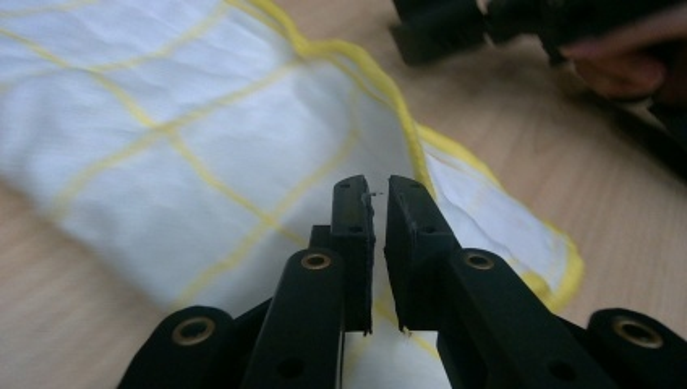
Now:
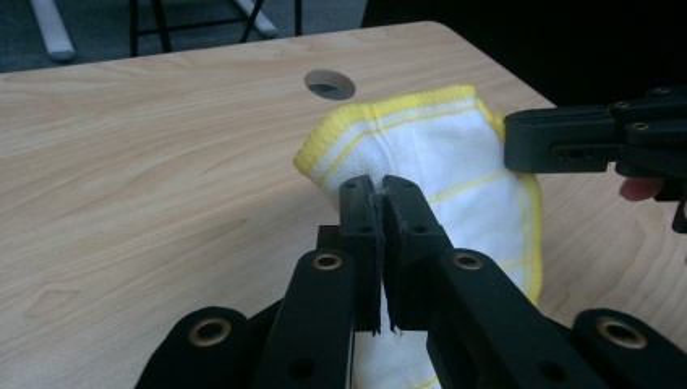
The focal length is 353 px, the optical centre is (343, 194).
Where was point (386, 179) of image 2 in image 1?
moved
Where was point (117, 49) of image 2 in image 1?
out of view
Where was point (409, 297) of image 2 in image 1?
on the gripper
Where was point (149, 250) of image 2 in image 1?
out of view
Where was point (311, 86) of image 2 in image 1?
out of view
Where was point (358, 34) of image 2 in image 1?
out of view
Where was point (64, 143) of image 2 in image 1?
out of view
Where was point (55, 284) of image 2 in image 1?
out of view
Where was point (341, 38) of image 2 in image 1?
out of view
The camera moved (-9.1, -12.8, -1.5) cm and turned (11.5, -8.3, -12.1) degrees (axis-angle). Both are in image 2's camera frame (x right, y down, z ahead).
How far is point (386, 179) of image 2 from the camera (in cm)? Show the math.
Same point in image 1: it moved, so can't triangulate
Estimated depth ≈ 10.2 cm
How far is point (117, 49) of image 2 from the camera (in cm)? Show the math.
Same point in image 1: out of view, so can't triangulate
Estimated depth ≈ 124.8 cm
